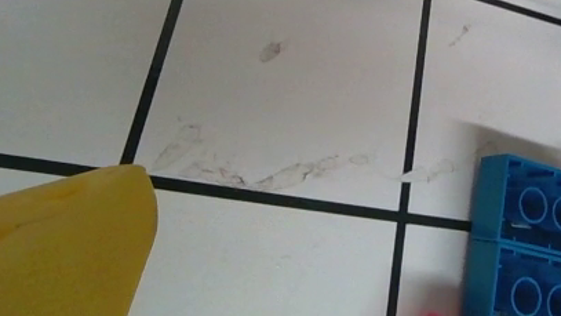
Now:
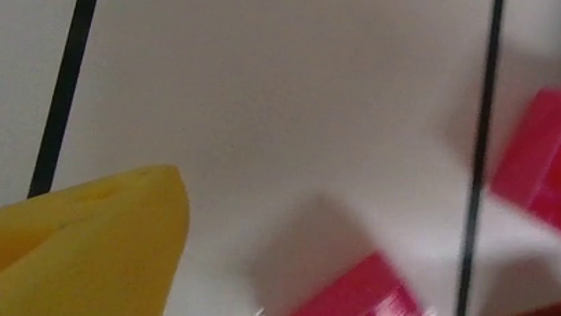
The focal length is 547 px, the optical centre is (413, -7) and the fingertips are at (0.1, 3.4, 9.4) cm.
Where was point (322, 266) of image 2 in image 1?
out of view
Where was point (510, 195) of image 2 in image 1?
out of view
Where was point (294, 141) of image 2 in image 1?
out of view
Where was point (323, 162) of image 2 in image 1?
out of view
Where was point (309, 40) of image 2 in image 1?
[256, 288]
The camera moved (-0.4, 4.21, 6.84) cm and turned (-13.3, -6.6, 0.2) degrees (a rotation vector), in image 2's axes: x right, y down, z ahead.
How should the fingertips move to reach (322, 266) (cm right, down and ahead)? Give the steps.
Same point in image 1: out of view, so can't triangulate
Estimated depth ≈ 12.9 cm
Right of the camera = (x − centre x) × depth ÷ focal length = (322 − 413) × 12.9 ÷ 547 = -2.1 cm
Down from the camera = (y − centre y) × depth ÷ focal length = (266 − (-7)) × 12.9 ÷ 547 = 6.4 cm
From the fingertips = (right, down, depth) − fingertips = (-2.1, 6.4, 12.9) − (0.1, 3.4, 9.4) = (-2.2, 3.0, 3.5) cm
Between the fingers? no
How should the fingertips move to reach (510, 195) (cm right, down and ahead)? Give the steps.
Same point in image 1: out of view, so can't triangulate
Estimated depth ≈ 13.2 cm
Right of the camera = (x − centre x) × depth ÷ focal length = (510 − 413) × 13.2 ÷ 547 = 2.3 cm
Down from the camera = (y − centre y) × depth ÷ focal length = (195 − (-7)) × 13.2 ÷ 547 = 4.9 cm
From the fingertips = (right, down, depth) − fingertips = (2.3, 4.9, 13.2) − (0.1, 3.4, 9.4) = (2.2, 1.5, 3.8) cm
Between the fingers? no
